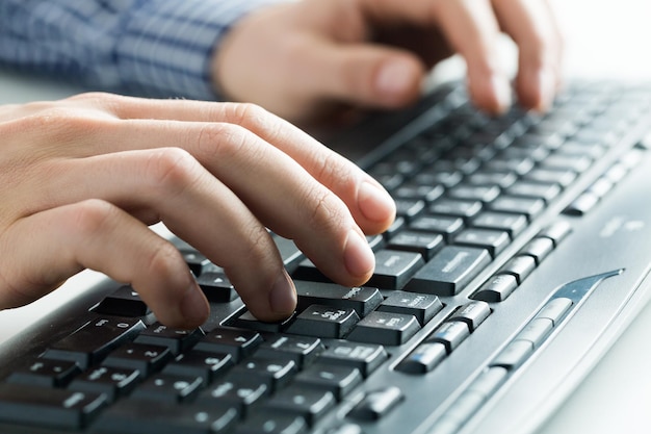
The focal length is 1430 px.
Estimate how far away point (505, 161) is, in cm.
62.3
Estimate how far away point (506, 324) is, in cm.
45.0
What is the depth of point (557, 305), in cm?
45.9
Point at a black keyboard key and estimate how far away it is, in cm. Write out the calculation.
Position in the image: (95, 339)
Opposite edges: (45, 357), (141, 322)
Apparent size = √((141 − 45)² + (357 − 322)²) = 102 px
True size ≈ 3.2 cm
Distance = focal length × true size ÷ apparent size = 1430 × 3.2 ÷ 102 = 44.9 cm
